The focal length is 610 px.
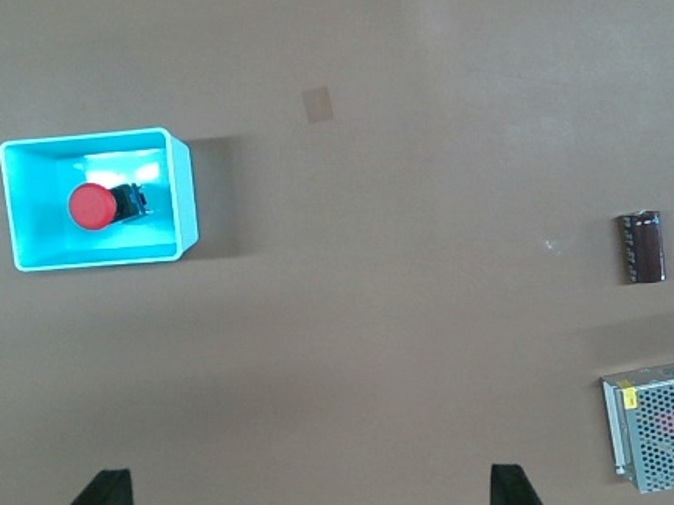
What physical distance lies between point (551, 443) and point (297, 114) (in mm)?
388

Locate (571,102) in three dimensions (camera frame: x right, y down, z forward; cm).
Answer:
(20.9, -13.4, 53.2)

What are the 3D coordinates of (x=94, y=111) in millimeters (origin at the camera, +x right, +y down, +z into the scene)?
(-224, -130, 565)

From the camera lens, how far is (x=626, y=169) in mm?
535

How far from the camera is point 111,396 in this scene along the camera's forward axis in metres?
0.594

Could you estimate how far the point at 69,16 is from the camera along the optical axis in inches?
21.92

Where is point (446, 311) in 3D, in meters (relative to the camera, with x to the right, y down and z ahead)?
(0.102, 0.055, 0.561)

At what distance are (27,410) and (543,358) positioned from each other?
503 mm

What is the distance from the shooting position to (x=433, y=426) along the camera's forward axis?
22.60 inches

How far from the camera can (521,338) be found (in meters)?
0.559

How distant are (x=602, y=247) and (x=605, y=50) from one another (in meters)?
0.175

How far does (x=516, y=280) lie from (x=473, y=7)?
9.76 inches

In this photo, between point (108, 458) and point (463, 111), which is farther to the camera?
point (108, 458)

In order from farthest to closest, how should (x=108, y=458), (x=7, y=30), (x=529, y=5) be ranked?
1. (x=108, y=458)
2. (x=7, y=30)
3. (x=529, y=5)

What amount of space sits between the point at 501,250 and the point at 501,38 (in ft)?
0.621

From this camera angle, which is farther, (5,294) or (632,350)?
(5,294)

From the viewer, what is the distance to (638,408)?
52.3cm

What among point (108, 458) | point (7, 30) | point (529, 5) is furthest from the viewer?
point (108, 458)

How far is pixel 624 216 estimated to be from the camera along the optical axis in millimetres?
538

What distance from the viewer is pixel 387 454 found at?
580 millimetres

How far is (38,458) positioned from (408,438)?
0.368 metres

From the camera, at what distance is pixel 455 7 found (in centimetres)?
53.1
